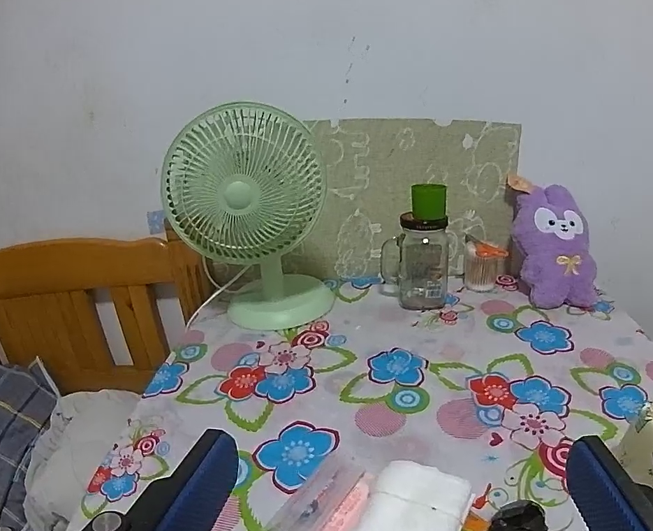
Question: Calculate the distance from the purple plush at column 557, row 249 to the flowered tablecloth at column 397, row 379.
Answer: 35.3 centimetres

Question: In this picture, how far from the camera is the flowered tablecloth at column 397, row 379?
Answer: 49.4 centimetres

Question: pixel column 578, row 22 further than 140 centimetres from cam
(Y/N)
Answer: N

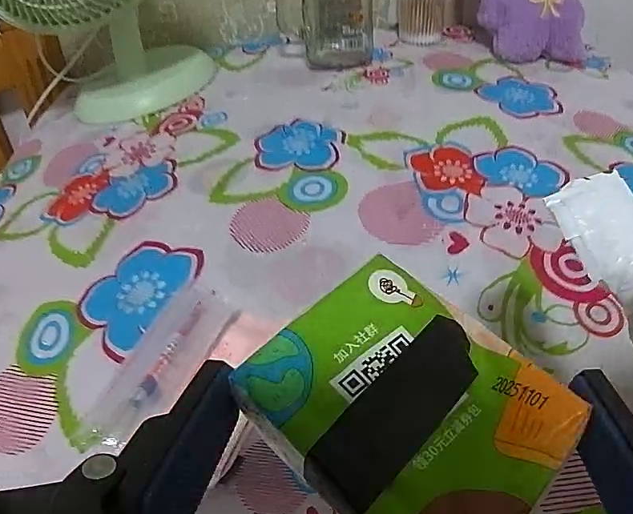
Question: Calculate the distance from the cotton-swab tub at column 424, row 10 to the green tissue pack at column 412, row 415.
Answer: 53.7 centimetres

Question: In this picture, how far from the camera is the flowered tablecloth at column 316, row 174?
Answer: 36.3 centimetres

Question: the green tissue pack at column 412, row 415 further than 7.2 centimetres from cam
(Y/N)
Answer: Y

